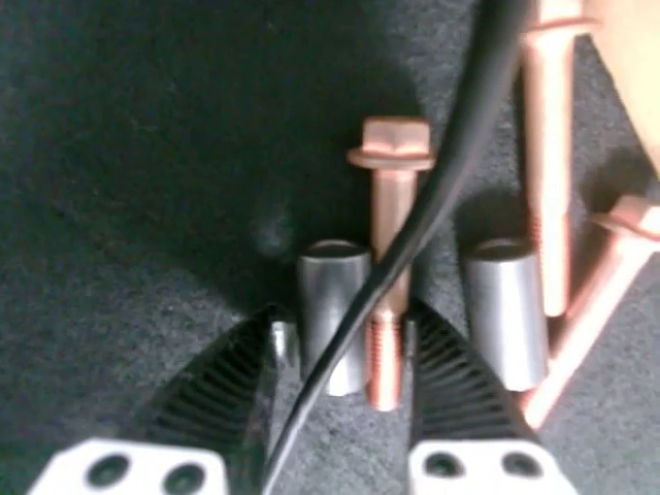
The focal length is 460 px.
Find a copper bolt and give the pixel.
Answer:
[391, 210]

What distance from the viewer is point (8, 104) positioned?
10.9 centimetres

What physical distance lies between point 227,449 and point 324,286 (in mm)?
40

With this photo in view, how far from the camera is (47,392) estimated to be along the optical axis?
0.131 metres

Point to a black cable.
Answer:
(454, 155)

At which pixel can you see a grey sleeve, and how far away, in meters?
(332, 310), 0.109 meters

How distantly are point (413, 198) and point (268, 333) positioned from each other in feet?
0.158

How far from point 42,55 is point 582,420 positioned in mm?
178

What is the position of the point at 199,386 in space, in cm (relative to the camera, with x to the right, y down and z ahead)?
(-2.9, 2.7, 9.2)

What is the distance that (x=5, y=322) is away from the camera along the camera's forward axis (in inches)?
4.86

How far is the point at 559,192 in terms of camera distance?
0.119 metres

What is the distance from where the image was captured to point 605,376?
14.1cm

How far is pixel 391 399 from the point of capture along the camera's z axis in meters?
0.129

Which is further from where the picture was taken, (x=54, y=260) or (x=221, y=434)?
(x=54, y=260)

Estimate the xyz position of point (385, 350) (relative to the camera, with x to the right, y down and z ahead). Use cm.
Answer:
(1.1, 2.6, 12.0)

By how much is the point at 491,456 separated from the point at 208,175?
8.8cm

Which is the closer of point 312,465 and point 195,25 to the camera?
point 195,25

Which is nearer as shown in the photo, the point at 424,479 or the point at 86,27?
the point at 424,479

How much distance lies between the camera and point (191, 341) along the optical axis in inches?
5.17

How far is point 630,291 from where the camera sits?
13.4cm
